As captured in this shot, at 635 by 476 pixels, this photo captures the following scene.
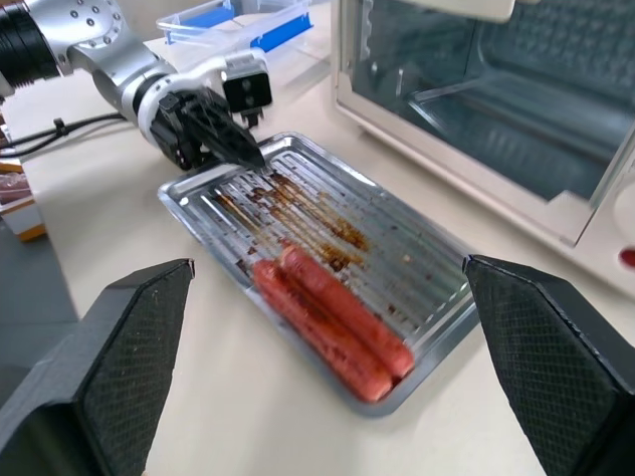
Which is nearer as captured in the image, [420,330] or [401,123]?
[420,330]

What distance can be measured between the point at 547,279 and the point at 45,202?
0.401 m

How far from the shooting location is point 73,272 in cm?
28.8

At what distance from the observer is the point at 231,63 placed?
325 mm

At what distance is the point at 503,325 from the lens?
84 millimetres

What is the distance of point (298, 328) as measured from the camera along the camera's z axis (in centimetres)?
23.1

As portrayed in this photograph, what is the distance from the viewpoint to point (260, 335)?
24.4 centimetres

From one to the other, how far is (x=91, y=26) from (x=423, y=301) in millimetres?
325

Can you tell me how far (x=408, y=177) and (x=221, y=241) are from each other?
6.93 inches

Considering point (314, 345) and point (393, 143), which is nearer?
point (314, 345)

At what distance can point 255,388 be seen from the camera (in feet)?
0.722

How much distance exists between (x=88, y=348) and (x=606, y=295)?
0.292 metres

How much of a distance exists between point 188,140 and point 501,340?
28.2cm

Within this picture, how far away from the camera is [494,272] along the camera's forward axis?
0.291 feet

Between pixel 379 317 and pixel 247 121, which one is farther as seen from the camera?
pixel 247 121

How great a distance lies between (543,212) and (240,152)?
21.4cm

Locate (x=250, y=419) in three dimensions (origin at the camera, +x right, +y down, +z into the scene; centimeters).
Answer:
(-3.5, 9.6, 20.8)

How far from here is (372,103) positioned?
0.369m

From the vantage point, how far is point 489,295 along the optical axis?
0.091 meters

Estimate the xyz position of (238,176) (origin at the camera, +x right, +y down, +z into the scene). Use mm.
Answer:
(-70, -55, 353)

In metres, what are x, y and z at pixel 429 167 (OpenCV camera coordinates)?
(0.092, -0.058, 0.328)
